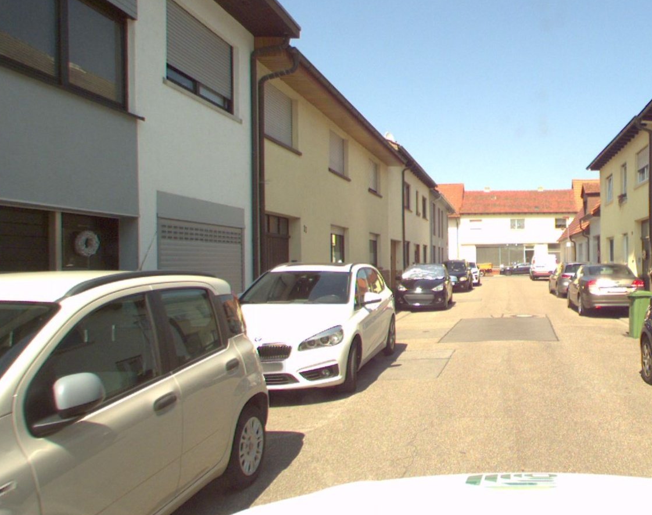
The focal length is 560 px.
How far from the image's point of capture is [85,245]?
8.00 metres

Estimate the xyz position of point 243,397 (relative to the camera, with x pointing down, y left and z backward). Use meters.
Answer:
(0.94, 0.50, -4.17)

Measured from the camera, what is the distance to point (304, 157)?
1452cm

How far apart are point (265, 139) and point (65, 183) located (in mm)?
5550

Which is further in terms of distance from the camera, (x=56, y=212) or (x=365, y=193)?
(x=365, y=193)

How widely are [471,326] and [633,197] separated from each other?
11.1m

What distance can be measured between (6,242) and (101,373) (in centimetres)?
449

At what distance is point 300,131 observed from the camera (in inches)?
563

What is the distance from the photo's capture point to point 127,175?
828cm

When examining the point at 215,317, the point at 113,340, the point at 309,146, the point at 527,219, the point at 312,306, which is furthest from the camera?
the point at 527,219

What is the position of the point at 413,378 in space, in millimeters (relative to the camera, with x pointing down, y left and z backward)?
(1557, -1150, -7331)

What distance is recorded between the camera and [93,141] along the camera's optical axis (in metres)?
7.76

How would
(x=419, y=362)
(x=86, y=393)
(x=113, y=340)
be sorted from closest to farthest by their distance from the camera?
1. (x=86, y=393)
2. (x=113, y=340)
3. (x=419, y=362)

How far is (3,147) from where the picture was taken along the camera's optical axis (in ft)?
21.7

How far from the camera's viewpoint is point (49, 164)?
713cm

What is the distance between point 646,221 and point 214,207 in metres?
15.7

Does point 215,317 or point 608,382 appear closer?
point 215,317

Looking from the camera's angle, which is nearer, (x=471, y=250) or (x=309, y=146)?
(x=309, y=146)

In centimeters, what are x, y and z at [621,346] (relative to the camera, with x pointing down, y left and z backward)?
(155, -502, -875)

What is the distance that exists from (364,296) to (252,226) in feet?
14.5

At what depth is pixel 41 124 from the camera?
705 centimetres

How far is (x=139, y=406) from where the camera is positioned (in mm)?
3152

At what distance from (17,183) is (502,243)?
5427cm
